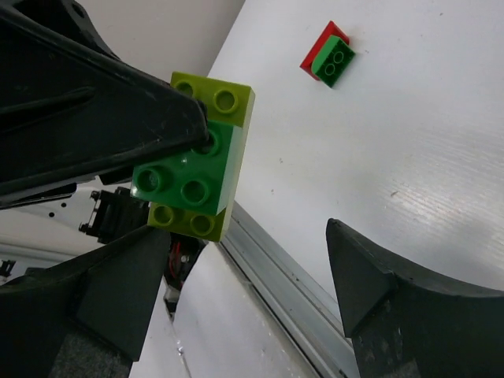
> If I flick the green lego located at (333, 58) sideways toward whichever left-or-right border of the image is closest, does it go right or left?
Right.
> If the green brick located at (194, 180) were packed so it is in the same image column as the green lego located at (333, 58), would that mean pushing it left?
No.
